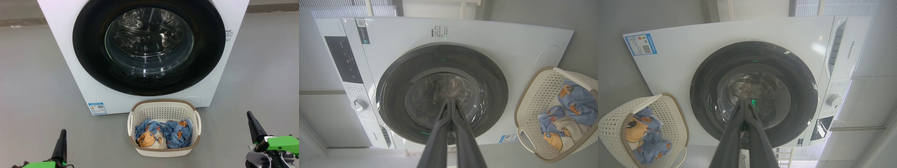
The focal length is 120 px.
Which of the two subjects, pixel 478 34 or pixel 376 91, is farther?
pixel 376 91

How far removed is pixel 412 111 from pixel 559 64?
2.043 ft

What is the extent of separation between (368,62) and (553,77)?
633 mm

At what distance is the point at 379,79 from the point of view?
1.293ft

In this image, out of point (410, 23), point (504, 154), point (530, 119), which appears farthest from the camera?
point (504, 154)

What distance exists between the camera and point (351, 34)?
0.316 metres

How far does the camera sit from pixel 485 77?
0.374 meters

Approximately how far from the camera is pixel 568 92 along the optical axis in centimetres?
32.2

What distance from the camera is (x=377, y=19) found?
300 millimetres

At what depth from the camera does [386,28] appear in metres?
0.314

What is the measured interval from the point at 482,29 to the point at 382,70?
33.7 cm

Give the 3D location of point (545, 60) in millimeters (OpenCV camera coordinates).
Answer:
(356, -119, 407)

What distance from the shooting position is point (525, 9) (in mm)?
607

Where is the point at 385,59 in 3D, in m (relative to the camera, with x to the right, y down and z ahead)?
(-0.196, -0.105, 0.359)

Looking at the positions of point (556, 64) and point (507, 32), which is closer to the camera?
point (507, 32)

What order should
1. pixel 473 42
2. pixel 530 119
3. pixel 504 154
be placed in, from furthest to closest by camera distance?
pixel 504 154 → pixel 530 119 → pixel 473 42

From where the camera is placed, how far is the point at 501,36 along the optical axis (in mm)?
351

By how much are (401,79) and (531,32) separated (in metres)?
0.438

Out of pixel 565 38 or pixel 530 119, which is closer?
pixel 565 38

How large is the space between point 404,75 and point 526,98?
47.9cm

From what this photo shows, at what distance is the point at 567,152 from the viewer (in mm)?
294

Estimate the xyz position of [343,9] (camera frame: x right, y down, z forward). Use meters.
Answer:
(-0.877, -0.706, 0.916)

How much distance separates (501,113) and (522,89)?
13.2 cm
